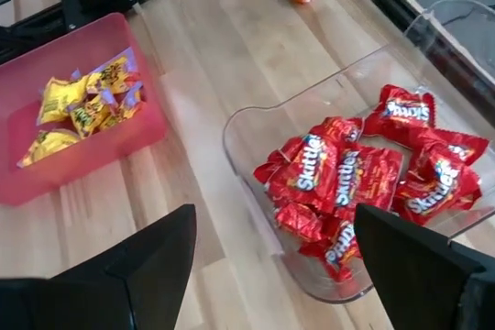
Input: For a vector drawn from the red candy packet seen at (403, 113) to the yellow candy packet seen at (115, 74) in image coordinates, does its horizontal component point left or right?
Output: left
Input: Which side edge of the image does the yellow candy packet seen at (115, 74) fail to be nearer to than the red candy packet seen at (403, 113), left or right?
Output: right
